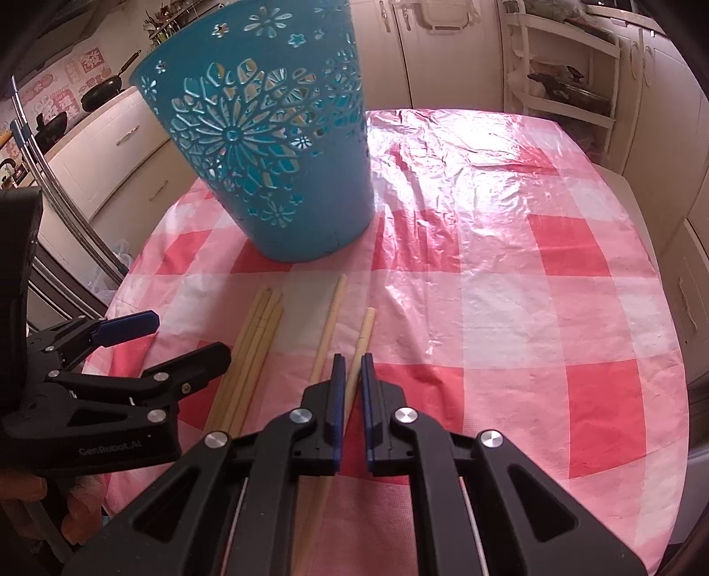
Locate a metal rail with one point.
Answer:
(57,195)

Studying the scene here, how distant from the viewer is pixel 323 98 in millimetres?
100

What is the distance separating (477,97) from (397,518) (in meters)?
1.167

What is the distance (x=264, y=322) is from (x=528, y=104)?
91.4 centimetres

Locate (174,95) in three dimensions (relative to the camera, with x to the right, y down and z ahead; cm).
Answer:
(-7.9, -8.8, 7.5)

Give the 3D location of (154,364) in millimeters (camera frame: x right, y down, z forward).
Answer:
(-150, 51, 160)

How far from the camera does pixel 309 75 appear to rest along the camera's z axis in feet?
0.286

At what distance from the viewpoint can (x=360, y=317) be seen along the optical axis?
0.483ft

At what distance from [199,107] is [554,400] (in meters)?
0.208

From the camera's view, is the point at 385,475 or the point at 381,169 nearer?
the point at 385,475

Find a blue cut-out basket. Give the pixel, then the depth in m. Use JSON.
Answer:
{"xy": [288, 186], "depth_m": 0.131}

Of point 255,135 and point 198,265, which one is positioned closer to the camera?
point 255,135

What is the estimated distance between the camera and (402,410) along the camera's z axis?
3.14 inches

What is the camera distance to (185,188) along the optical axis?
1143 mm

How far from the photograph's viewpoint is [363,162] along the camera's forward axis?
0.494 feet

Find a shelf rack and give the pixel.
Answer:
[567,89]

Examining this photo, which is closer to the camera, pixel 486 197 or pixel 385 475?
pixel 385 475

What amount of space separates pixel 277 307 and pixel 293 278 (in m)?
0.023

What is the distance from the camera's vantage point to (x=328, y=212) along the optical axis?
0.503ft

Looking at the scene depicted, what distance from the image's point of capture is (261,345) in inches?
5.91
